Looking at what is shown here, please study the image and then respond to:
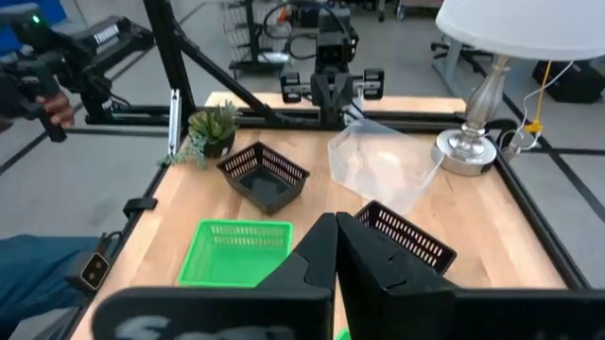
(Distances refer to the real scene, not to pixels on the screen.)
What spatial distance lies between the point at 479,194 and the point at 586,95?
264.7 centimetres

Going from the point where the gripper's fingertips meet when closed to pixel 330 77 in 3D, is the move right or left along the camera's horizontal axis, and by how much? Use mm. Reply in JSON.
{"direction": "right", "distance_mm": 34}

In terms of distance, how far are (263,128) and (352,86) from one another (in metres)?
0.306

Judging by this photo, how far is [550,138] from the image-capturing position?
81.51 inches

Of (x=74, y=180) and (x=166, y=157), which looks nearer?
(x=166, y=157)

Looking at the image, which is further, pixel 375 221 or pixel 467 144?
pixel 467 144

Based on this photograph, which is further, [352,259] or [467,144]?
[467,144]

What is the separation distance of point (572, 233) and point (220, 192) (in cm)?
174.5

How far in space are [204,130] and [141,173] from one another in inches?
55.90

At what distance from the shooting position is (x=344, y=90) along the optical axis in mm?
515

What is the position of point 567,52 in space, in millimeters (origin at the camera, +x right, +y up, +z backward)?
(349, 158, -401)

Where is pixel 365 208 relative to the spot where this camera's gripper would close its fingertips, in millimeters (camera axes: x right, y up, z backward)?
(92, -42, -400)

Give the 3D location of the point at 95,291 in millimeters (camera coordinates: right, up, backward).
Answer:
(-310, -177, -449)

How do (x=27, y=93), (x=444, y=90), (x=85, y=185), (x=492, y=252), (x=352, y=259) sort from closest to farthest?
(x=352, y=259), (x=492, y=252), (x=27, y=93), (x=85, y=185), (x=444, y=90)

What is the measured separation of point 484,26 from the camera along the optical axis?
43.2 centimetres

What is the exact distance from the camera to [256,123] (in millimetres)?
763

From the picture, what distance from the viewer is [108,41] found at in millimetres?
771

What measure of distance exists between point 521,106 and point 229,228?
261.6cm

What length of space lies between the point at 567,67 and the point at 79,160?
352.8 cm

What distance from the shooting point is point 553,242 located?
1.625 feet

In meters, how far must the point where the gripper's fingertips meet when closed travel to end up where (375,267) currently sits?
0.044

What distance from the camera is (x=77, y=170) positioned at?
185.0 centimetres

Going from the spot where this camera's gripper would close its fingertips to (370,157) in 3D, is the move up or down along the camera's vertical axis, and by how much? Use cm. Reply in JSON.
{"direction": "up", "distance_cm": 5.1}

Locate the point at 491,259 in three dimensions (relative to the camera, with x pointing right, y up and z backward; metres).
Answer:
(0.303, -0.141, -0.490)

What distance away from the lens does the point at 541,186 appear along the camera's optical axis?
1.729m

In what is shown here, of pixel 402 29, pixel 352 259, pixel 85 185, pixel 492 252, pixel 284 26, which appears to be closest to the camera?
pixel 352 259

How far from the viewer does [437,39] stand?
3439mm
